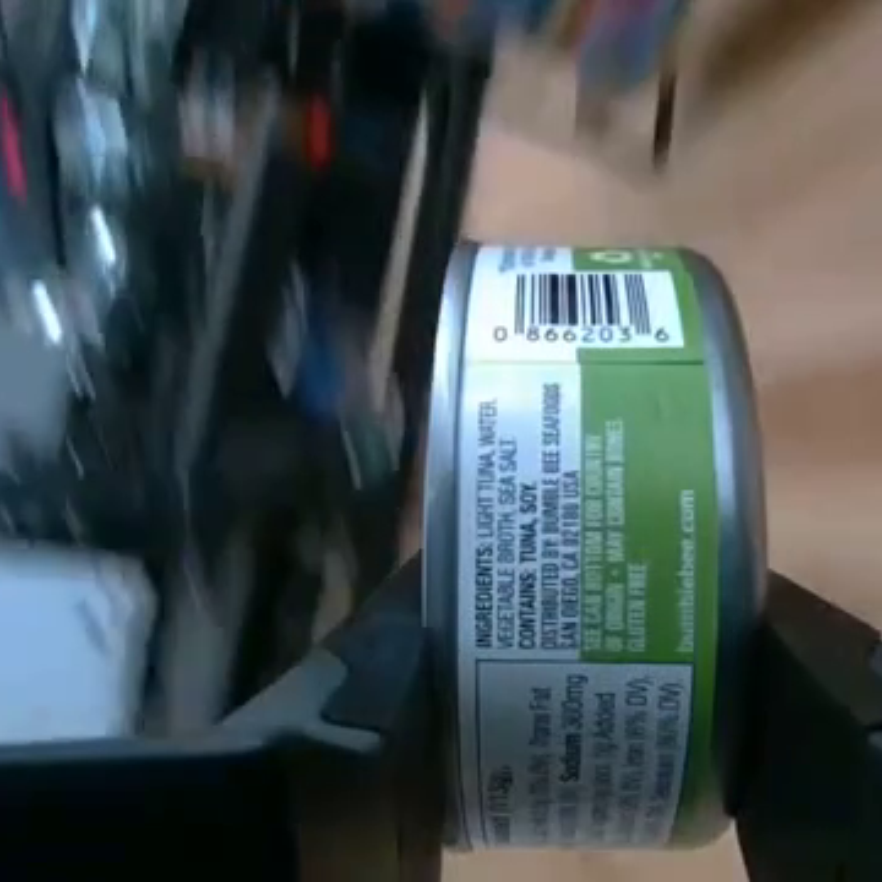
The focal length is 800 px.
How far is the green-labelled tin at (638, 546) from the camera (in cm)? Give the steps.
True span ≈ 3.4 cm
Opposite edges: (425, 546), (760, 546)
Apparent span = 760 - 425 = 335 px
Distance from the camera = focal length × true span / apparent span = 800 × 3.4 / 335 = 8.1 cm
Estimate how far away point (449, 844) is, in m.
0.088
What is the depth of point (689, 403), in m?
0.082
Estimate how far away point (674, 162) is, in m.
0.366
